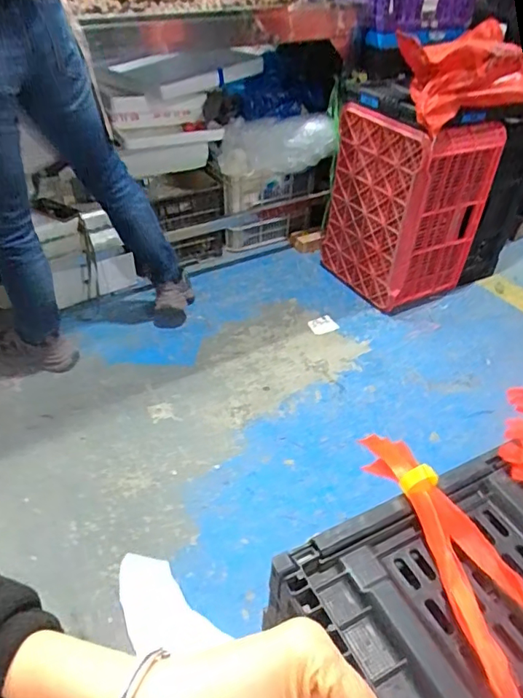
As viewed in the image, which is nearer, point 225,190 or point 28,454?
point 28,454

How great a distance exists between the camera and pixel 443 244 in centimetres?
171.8

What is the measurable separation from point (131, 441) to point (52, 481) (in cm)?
21.3

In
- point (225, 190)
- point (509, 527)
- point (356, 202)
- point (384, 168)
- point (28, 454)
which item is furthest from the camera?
point (225, 190)

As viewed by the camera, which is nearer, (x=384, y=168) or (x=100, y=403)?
(x=100, y=403)

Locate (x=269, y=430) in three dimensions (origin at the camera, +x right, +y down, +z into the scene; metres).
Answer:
(0.021, 0.221, 1.395)

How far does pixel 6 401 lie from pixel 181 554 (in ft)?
2.22

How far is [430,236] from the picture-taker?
1.67m

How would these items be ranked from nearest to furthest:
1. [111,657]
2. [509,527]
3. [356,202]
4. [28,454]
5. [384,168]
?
[111,657]
[509,527]
[28,454]
[384,168]
[356,202]

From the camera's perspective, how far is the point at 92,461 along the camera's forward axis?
1317 mm

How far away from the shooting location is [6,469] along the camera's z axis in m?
1.28

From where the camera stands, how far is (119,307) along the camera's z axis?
177.7cm

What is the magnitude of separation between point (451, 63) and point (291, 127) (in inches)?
24.15

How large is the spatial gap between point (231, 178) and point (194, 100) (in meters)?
0.31

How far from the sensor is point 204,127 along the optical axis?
197.1 cm

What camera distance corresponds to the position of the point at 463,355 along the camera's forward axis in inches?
63.99

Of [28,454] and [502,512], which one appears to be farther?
[28,454]

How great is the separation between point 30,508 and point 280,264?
4.131 feet

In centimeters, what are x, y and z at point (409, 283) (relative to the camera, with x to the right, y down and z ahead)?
(50.6, -22.5, 176.5)

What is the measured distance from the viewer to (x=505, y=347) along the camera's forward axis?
1634 millimetres

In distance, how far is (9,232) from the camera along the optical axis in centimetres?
123.7

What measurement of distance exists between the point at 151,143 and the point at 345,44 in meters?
0.75

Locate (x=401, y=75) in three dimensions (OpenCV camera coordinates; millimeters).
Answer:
(483, -943, 1783)
